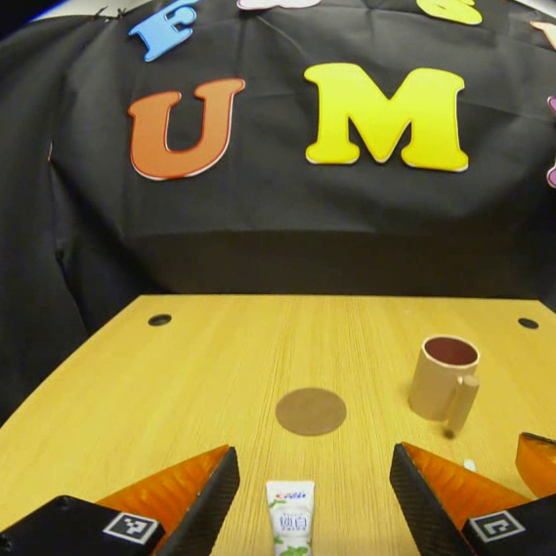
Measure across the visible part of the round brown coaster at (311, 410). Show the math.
True span ≈ 8.6 cm
Edge pixels: (275, 411), (346, 411)
Span in the image = 346 - 275 = 71 px
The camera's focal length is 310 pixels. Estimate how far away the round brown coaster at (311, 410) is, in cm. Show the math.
Depth = focal length * true span / span in the image = 310 * 8.6 / 71 = 37.5 cm
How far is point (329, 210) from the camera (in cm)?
60.0
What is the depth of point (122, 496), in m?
0.079
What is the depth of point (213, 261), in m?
0.637
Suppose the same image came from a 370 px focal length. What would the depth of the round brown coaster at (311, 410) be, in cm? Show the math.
Depth = focal length * true span / span in the image = 370 * 8.6 / 71 = 44.8 cm
